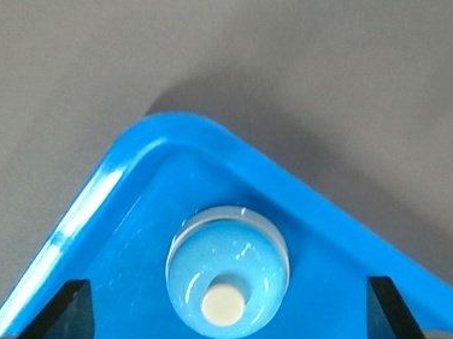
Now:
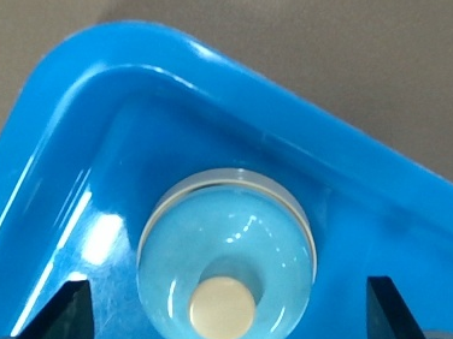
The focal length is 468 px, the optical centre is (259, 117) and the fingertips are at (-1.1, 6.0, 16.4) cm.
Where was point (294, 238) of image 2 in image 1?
[275, 261]
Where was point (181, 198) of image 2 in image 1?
[202, 226]
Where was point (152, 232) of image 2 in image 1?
[180, 246]
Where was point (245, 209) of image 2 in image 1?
[244, 239]
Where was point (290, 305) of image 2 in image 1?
[267, 307]
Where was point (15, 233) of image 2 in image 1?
[87, 238]
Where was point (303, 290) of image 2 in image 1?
[277, 297]
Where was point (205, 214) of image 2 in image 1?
[217, 240]
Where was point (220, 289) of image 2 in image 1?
[223, 291]
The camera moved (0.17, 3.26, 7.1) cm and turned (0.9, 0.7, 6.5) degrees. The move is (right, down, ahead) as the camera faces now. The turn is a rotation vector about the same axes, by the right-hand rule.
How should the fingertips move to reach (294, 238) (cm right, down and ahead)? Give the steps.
In image 1: (275, 261)
Lens distortion: small
With the camera's turn undone = (275, 261) rotated by (-0.9, -0.7, -6.5) degrees = (286, 267)
Parallax in y = 267 - 238 = 29 px
Pixels from centre = 267 - 117 = 150 px
Depth = (focal length * move down - pixels from centre * move ahead) / parallax = (468 * 3.26 - 150 * 7.1) / 29 = (1525.68 - 1065) / 29 = 460.68 / 29 = 15.9 cm
Right of the camera = (x - centre x) * depth / focal length = (294 - 259) * 15.9 / 468 = 1.2 cm
Down from the camera = (y - centre y) * depth / focal length = (238 - 117) * 15.9 / 468 = 4.1 cm
Offset = (right, down, depth) - fingertips = (1.2, 4.1, 15.9) - (-1.1, 6.0, 16.4) = (2.3, -1.9, -0.5) cm
Between the fingers? maybe
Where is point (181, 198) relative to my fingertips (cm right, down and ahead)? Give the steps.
In image 1: (202, 226)
Lens distortion: small
With the camera's turn undone = (202, 226) rotated by (-0.9, -0.7, -6.5) degrees = (209, 240)
Parallax in y = 240 - 198 = 42 px
Pixels from centre = 240 - 117 = 123 px
Depth = (focal length * move down - pixels from centre * move ahead) / parallax = (468 * 3.26 - 123 * 7.1) / 42 = (1525.68 - 873.3) / 42 = 652.38 / 42 = 15.5 cm
Right of the camera = (x - centre x) * depth / focal length = (181 - 259) * 15.5 / 468 = -2.6 cm
Down from the camera = (y - centre y) * depth / focal length = (198 - 117) * 15.5 / 468 = 2.7 cm
Offset = (right, down, depth) - fingertips = (-2.6, 2.7, 15.5) - (-1.1, 6.0, 16.4) = (-1.5, -3.3, -0.9) cm
Between the fingers? no
